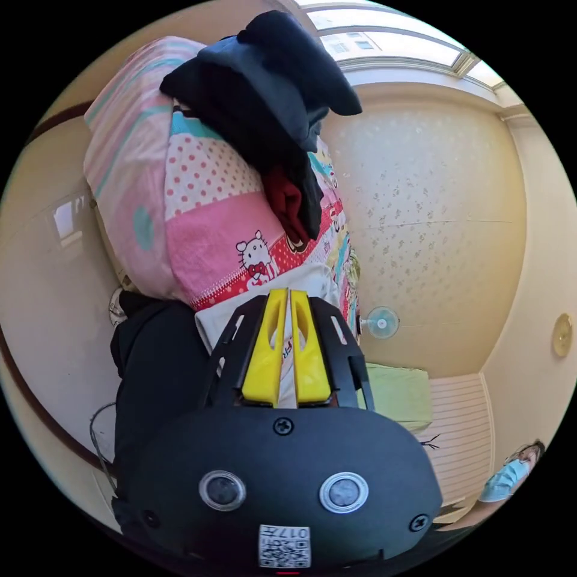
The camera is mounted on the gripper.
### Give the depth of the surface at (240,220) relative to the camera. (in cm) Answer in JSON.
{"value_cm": 35.8}

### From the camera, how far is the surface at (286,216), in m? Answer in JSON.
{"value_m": 0.479}

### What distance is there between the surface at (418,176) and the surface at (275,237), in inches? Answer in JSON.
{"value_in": 70.8}

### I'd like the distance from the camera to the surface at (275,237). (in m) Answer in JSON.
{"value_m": 0.481}

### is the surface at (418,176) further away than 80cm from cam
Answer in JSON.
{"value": true}

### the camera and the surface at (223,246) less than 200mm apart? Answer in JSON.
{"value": false}

